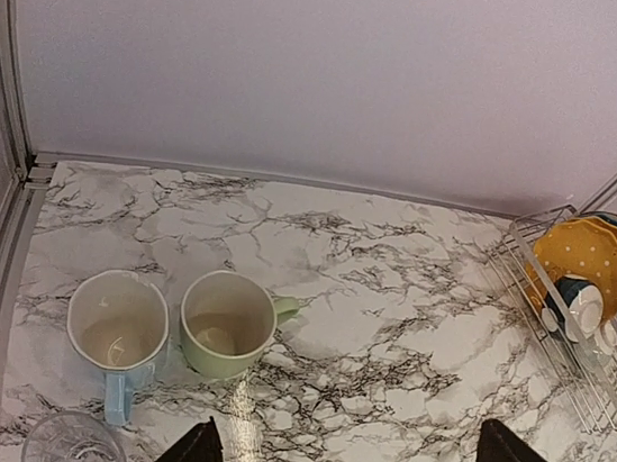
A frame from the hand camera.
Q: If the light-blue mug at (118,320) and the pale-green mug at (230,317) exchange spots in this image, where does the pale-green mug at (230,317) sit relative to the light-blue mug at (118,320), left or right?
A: Left.
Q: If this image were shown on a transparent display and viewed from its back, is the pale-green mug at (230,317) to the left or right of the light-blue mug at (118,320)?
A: Left.
